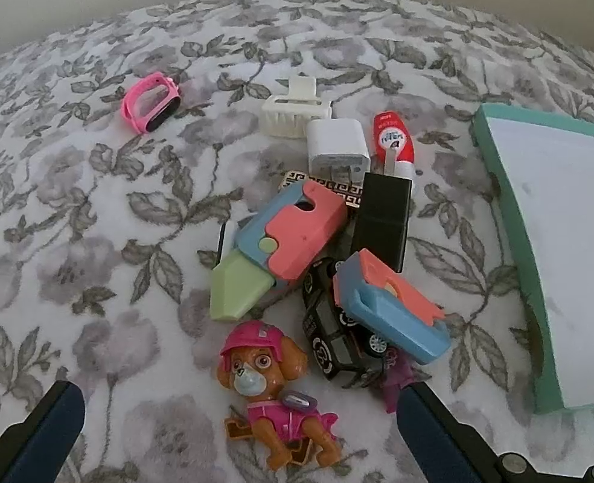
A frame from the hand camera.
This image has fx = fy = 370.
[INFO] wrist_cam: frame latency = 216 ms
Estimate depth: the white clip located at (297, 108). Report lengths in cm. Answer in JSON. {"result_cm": 27.0}
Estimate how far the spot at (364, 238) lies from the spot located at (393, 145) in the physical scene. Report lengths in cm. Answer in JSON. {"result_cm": 9.8}
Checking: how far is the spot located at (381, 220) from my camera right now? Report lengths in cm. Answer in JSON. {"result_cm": 19.5}
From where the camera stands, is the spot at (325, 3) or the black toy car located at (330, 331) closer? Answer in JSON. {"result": "black toy car located at (330, 331)"}
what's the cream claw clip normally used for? holding hair in place
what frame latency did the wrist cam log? The wrist cam logged a frame latency of 216 ms.
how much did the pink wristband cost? Can't tell the price of the wristband from a photo.
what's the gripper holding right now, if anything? nothing, the jaws are empty
